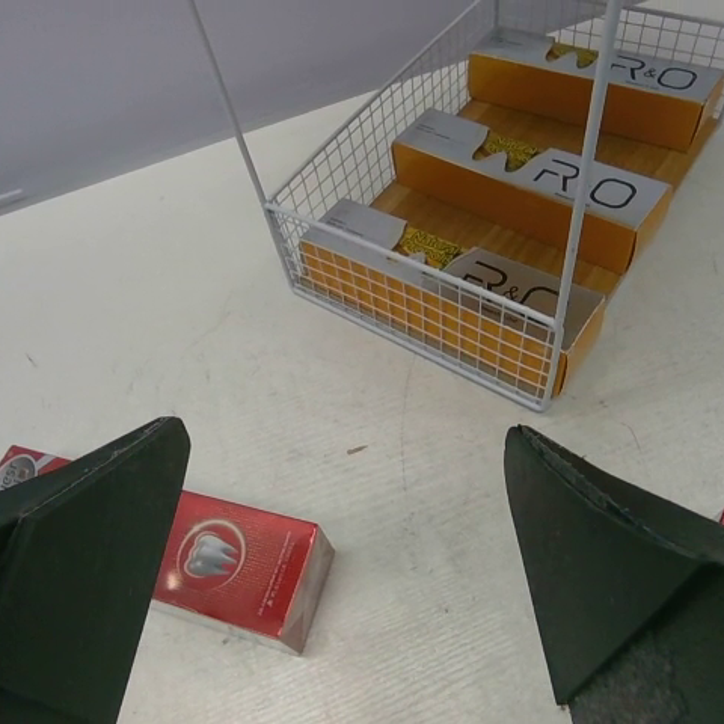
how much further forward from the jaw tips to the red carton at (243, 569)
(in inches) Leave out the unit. 0.8
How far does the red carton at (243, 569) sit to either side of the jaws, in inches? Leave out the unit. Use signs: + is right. -2.0
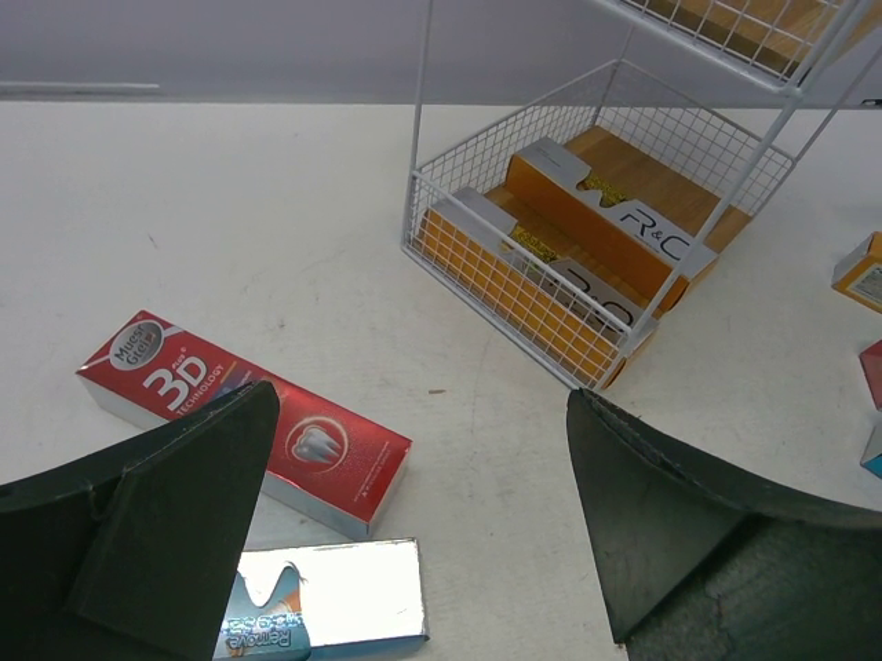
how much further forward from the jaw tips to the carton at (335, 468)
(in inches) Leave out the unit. 2.0
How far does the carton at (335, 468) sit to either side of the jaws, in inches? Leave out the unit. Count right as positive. -2.1
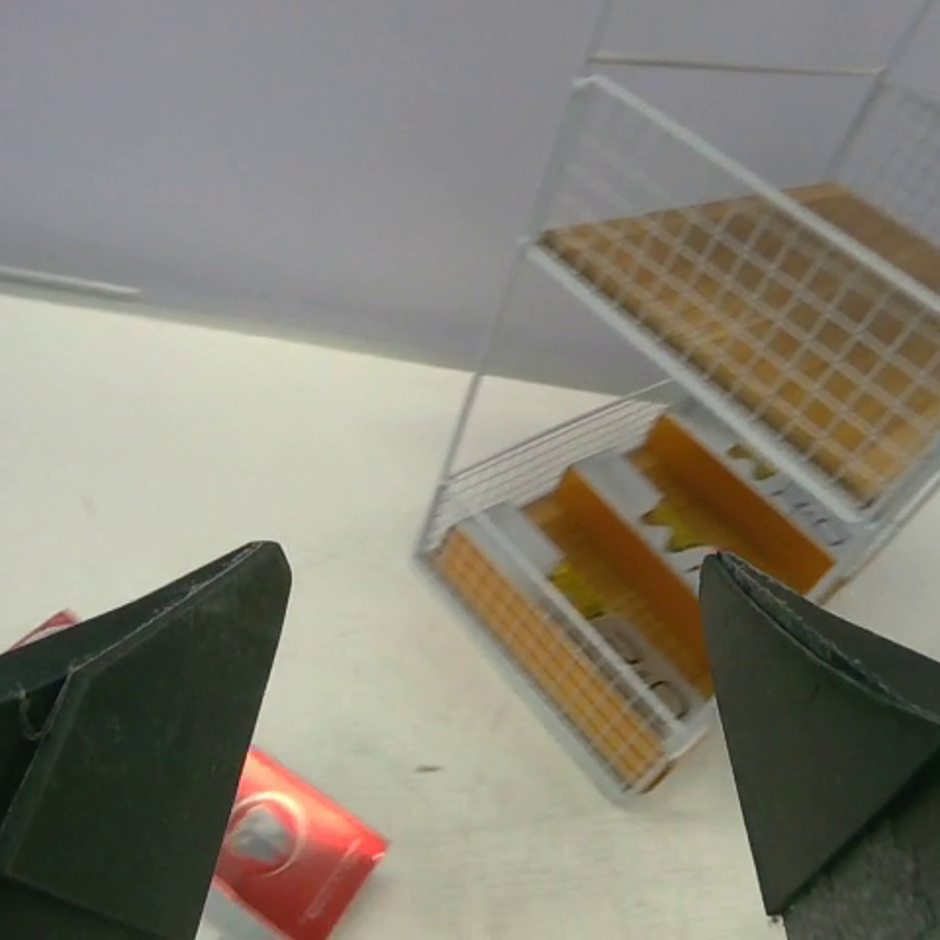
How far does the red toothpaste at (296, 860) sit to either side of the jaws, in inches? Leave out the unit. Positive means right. -3.5
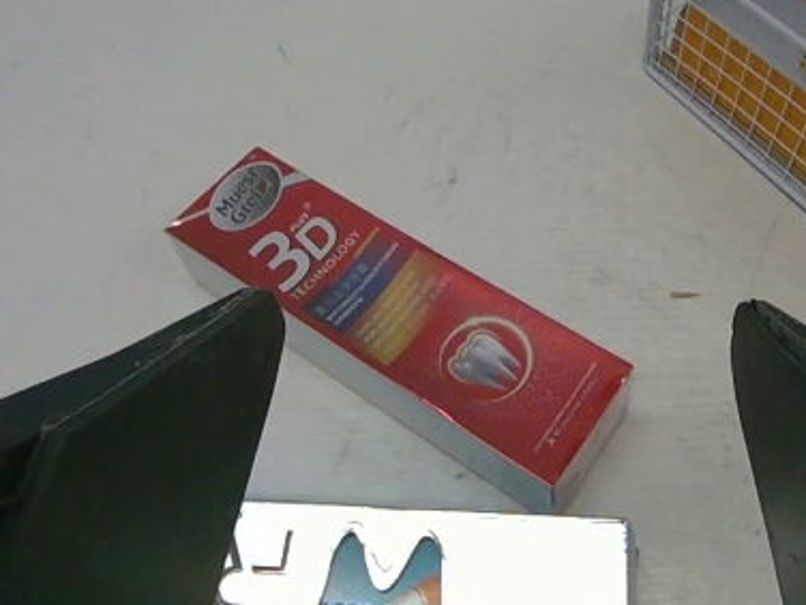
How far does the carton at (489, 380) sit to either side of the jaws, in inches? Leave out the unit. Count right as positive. -0.4
